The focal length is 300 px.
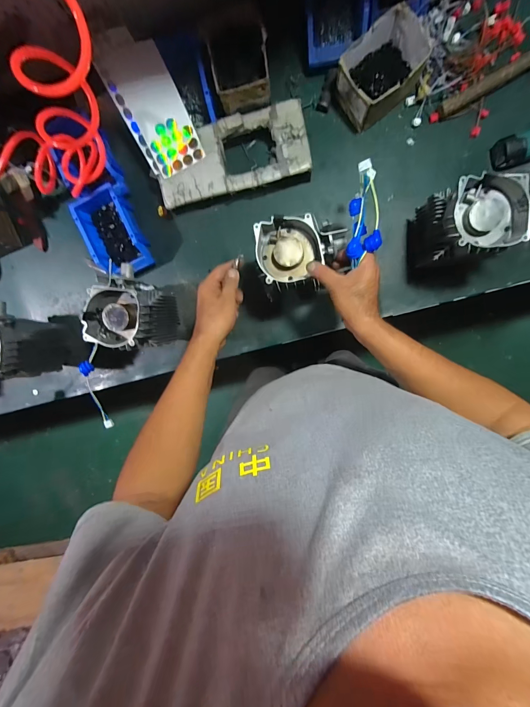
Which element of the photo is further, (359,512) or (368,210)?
(368,210)

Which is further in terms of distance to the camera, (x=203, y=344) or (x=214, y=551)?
(x=203, y=344)

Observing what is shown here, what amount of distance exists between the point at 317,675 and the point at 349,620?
0.080 ft

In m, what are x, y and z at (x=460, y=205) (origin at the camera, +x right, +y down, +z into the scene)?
(0.334, -0.252, 0.507)

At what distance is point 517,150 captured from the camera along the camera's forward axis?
588mm

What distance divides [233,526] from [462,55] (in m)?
0.94

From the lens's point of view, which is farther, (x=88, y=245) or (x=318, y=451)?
(x=88, y=245)

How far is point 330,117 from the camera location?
0.66m

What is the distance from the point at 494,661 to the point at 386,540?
0.06 m

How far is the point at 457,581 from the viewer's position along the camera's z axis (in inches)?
5.57

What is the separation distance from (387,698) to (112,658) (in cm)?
14.0

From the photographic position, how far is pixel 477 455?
8.48 inches

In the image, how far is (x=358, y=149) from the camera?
670 mm

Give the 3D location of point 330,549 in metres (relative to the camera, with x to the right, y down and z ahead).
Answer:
(0.037, 0.112, 0.171)

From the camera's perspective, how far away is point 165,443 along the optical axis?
0.39 metres

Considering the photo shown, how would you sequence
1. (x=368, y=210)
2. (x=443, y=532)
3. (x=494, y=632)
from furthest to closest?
(x=368, y=210) → (x=443, y=532) → (x=494, y=632)

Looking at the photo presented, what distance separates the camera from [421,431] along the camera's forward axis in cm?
23.4

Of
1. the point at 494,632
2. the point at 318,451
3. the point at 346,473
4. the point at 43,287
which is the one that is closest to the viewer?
the point at 494,632

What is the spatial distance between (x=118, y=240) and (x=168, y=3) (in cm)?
49.0

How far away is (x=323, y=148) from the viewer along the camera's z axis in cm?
68.0

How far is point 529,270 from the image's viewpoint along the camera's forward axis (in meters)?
0.67

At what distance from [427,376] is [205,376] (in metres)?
0.31

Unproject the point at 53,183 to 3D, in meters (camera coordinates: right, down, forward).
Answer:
(-0.495, -0.397, 0.700)
